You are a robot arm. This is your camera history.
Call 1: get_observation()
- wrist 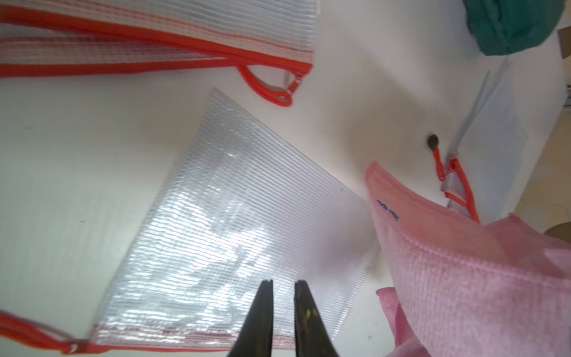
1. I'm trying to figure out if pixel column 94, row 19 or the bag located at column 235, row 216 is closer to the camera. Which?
Closer: pixel column 94, row 19
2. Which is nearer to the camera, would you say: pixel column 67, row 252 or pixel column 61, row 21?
Closer: pixel column 61, row 21
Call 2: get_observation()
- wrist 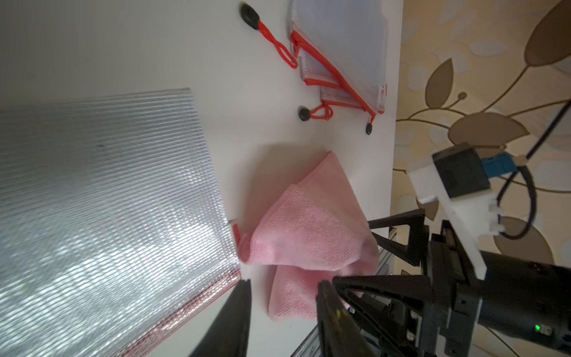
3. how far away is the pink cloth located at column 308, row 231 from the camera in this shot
The camera is 19.3 cm from the pink cloth located at column 308, row 231.
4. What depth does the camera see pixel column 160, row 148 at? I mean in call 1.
That's 12.1 cm.
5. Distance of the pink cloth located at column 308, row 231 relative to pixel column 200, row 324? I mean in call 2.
About 13.1 cm, straight-line.
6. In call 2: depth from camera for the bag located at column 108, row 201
Approximately 13.0 cm.
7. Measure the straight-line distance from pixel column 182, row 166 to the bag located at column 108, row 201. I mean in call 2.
It's about 4.9 cm.
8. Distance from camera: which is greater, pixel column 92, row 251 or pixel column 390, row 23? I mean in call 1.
Pixel column 390, row 23 is farther.
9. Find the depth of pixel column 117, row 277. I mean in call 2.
I'd say 13.8 cm.
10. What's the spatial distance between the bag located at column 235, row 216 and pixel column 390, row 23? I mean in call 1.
My estimate is 20.7 cm.
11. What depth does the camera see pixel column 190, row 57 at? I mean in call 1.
Roughly 11.6 cm.
